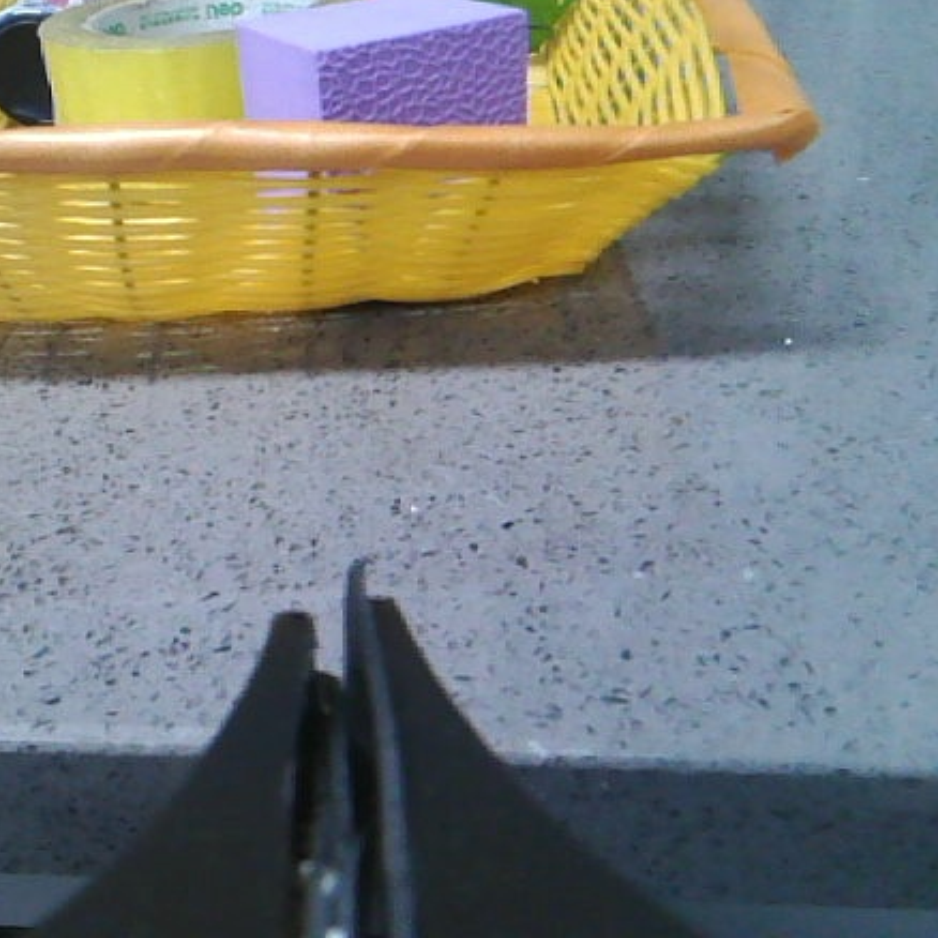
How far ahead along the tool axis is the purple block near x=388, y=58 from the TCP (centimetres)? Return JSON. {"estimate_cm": 17.5}
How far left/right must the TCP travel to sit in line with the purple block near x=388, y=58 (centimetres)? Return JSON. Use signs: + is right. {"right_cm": 1.3}
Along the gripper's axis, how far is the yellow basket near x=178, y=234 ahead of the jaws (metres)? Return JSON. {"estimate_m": 0.161}
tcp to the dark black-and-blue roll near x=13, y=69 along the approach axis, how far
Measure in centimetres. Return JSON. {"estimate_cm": 32.5}
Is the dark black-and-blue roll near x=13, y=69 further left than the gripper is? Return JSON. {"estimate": true}
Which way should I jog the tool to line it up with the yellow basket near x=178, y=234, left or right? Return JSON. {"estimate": "left"}
